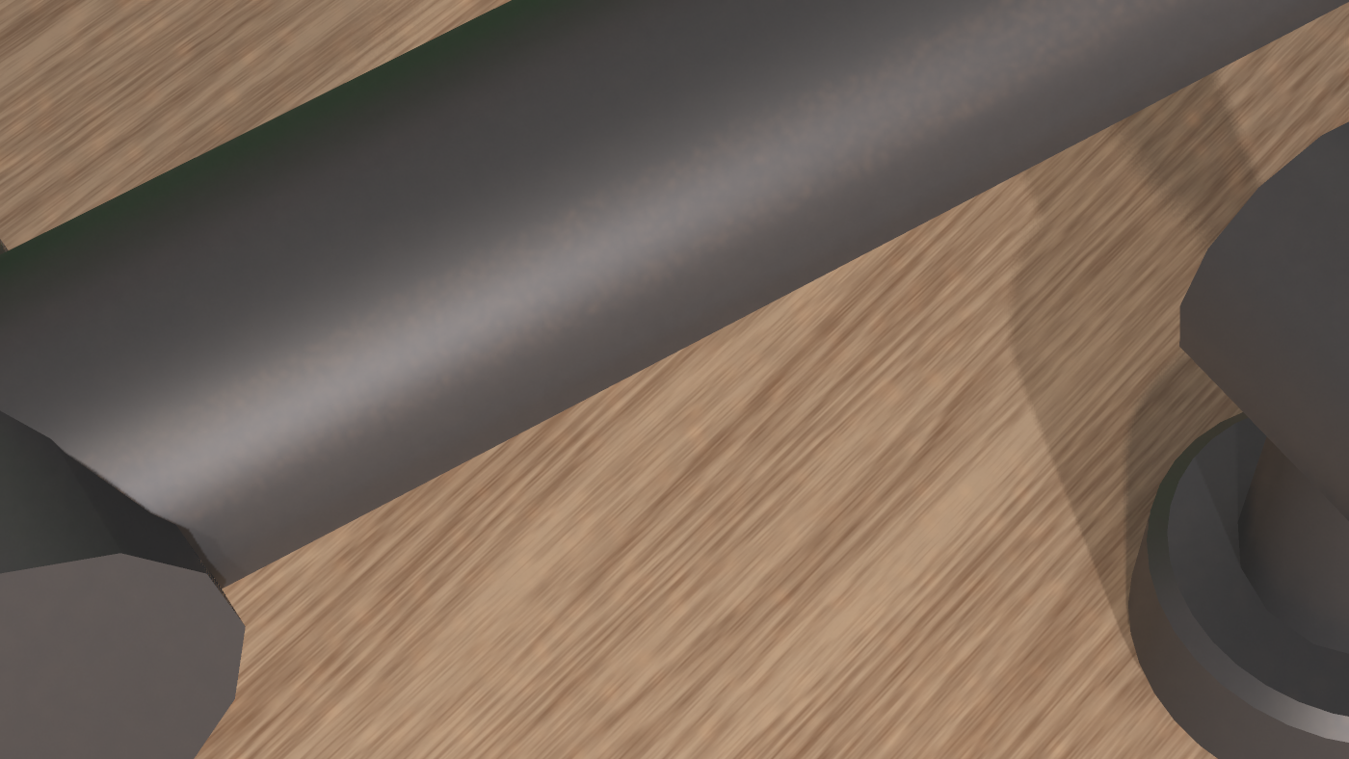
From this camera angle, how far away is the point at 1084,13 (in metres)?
0.343

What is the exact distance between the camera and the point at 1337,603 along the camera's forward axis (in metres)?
0.540

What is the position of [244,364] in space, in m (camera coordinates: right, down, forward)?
(-0.056, -0.002, 0.326)

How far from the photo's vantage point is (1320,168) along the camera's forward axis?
499mm

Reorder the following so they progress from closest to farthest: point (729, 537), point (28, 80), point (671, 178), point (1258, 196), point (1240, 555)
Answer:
point (671, 178)
point (1258, 196)
point (1240, 555)
point (729, 537)
point (28, 80)

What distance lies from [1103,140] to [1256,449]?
0.137 metres

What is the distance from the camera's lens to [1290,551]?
0.540m

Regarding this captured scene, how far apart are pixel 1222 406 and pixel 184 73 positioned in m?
0.300

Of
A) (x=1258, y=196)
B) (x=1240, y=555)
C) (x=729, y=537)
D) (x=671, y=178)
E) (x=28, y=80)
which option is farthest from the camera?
(x=28, y=80)

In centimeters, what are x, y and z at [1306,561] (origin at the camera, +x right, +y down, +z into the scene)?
(13.5, 3.9, 53.8)

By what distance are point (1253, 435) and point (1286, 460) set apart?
0.196 feet

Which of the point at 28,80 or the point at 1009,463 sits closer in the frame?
the point at 1009,463

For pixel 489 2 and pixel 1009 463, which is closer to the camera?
pixel 1009 463

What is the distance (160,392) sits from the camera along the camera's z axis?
0.324 meters

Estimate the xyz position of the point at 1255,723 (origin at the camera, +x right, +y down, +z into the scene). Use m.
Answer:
(0.128, 0.076, 0.553)

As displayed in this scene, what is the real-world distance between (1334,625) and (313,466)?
11.40 inches

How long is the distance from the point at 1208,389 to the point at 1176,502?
0.238 ft

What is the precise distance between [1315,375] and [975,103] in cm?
17.6

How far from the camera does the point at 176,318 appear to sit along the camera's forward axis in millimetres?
326

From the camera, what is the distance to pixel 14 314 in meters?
0.329

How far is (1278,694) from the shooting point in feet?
1.794

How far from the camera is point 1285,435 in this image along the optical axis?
0.510 metres

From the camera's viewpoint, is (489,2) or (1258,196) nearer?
(1258,196)
